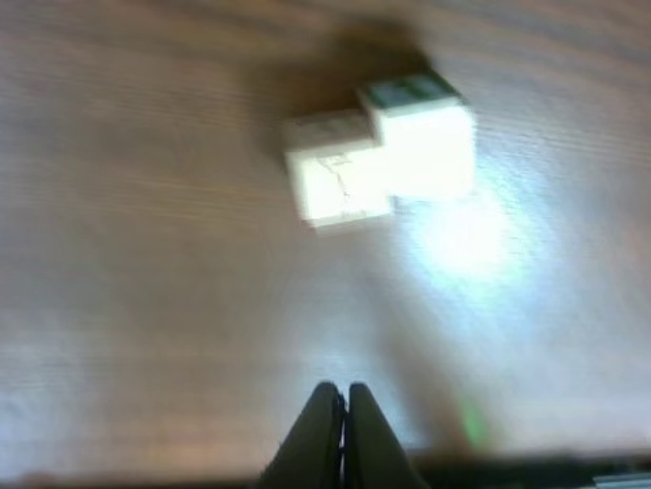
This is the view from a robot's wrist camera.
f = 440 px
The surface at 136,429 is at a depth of 11.2 inches.
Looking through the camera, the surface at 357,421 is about 2.9 inches away.
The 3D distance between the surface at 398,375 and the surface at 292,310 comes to 3.8 inches.
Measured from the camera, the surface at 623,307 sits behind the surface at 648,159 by 2.6 inches.
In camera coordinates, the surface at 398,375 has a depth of 11.2 inches.
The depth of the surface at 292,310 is 9.3 inches.
